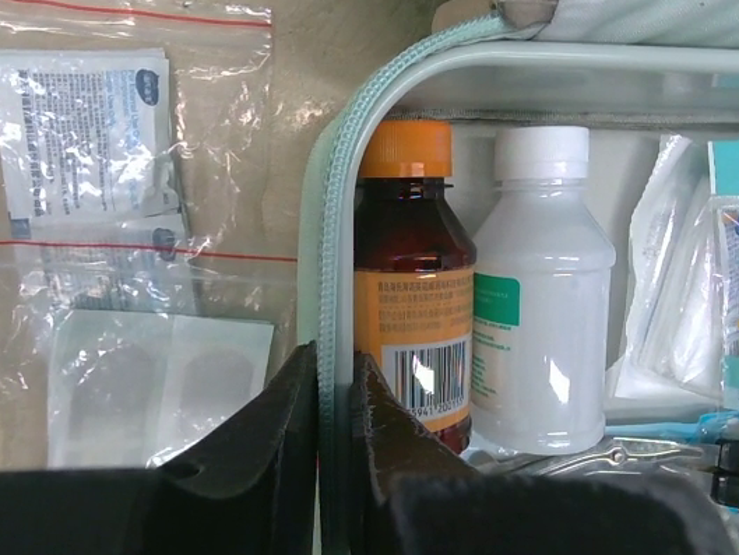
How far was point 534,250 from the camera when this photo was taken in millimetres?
159

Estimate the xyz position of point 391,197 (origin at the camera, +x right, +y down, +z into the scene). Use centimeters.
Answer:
(0.6, -2.2, 15.4)

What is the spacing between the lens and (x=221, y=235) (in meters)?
0.18

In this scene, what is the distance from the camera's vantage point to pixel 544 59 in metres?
0.12

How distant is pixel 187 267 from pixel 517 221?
4.17 inches

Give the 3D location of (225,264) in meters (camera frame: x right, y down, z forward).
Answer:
(-0.048, -0.004, 0.183)

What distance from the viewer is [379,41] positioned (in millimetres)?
184

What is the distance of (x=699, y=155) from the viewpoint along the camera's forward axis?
189mm

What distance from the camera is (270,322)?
7.54 inches

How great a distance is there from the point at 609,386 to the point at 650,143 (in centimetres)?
9.0

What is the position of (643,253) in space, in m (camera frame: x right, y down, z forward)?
(0.099, -0.009, 0.196)

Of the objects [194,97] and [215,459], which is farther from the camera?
[194,97]

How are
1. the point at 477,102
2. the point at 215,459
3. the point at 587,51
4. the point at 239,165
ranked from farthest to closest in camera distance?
the point at 239,165
the point at 477,102
the point at 587,51
the point at 215,459

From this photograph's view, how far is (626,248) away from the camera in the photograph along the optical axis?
198mm

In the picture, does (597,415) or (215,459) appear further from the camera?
(597,415)

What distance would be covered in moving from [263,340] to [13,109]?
4.10 inches

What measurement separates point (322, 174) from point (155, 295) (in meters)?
0.09

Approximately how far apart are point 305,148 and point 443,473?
13.6 centimetres

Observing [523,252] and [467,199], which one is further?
[467,199]

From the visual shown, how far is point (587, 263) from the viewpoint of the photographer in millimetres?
161

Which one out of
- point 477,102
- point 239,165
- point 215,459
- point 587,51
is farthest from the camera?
point 239,165

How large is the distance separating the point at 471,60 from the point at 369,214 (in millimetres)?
55

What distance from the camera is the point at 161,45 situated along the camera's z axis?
168 millimetres
